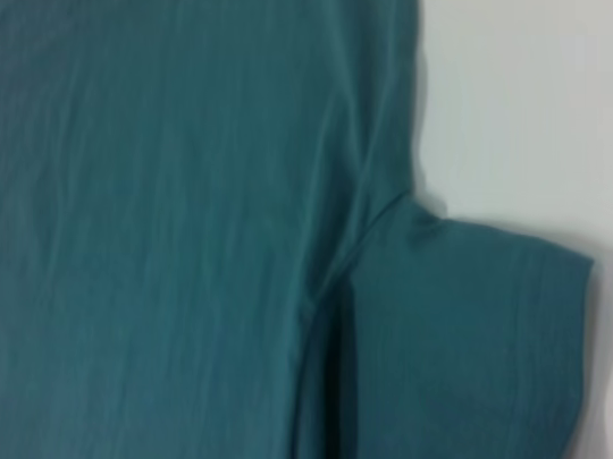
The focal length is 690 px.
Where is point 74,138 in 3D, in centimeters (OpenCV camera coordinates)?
(-15.2, -5.9, 45.0)

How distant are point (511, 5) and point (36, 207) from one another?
0.319m

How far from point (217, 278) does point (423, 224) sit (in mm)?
111

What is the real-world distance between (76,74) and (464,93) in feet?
0.980

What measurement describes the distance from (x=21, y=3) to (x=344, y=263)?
424 millimetres

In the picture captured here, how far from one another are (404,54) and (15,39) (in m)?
0.377

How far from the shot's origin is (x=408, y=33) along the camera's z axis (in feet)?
1.005

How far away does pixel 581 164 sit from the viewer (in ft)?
0.796

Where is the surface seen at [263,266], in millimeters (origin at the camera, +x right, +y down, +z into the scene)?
(-20, 17, 314)

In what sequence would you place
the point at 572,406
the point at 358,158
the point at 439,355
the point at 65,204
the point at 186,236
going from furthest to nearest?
1. the point at 65,204
2. the point at 186,236
3. the point at 358,158
4. the point at 439,355
5. the point at 572,406

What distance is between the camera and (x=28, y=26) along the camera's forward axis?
0.542 m

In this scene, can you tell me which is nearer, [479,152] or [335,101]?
[479,152]

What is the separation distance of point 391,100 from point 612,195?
10.2 cm

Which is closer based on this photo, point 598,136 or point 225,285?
point 598,136

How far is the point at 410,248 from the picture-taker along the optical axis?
0.268 metres

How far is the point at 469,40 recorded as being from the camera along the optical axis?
0.943 ft

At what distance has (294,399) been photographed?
266 millimetres

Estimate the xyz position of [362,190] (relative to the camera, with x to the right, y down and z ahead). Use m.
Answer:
(0.024, -0.016, 0.289)

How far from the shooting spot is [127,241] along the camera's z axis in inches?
15.03

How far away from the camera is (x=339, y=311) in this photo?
0.915 ft

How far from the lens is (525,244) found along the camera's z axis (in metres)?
0.240

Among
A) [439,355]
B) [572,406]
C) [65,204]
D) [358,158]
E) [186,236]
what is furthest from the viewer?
[65,204]

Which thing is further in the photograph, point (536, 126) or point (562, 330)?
point (536, 126)
